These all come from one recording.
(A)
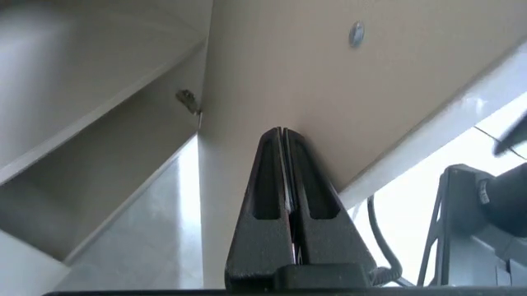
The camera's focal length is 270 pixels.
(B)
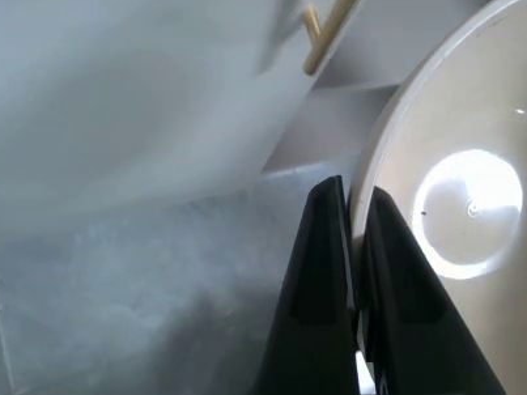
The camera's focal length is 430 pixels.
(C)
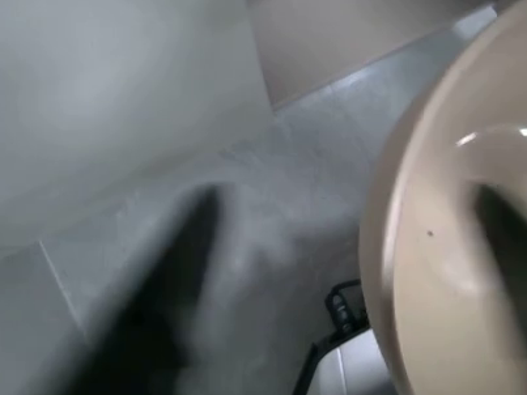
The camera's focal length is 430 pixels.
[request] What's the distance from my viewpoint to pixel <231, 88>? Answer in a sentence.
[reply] Its depth is about 47.2 cm.
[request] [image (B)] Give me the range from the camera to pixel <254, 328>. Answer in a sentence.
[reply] The depth is 80.9 cm.
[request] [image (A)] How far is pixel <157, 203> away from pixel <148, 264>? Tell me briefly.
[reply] Roughly 14.4 cm.
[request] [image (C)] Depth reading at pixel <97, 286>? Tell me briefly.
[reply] 73.6 cm, roughly.
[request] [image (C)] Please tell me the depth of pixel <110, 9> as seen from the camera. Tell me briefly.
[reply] 28.0 cm.
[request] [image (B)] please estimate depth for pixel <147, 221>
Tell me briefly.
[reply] Approximately 80.2 cm.
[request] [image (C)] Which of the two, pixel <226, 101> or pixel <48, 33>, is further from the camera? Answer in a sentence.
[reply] Pixel <226, 101> sits farther back.
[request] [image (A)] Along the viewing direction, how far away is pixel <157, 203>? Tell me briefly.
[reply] Depth: 64.3 cm.
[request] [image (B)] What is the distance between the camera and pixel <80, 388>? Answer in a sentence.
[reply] It's roughly 73.4 cm from the lens.
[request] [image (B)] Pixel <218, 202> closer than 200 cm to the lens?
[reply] yes
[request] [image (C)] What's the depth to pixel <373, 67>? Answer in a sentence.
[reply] It's about 74.7 cm away.
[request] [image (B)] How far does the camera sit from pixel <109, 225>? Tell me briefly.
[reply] 78.6 cm, roughly.
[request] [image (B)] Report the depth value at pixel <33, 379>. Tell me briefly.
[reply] Close to 72.2 cm.
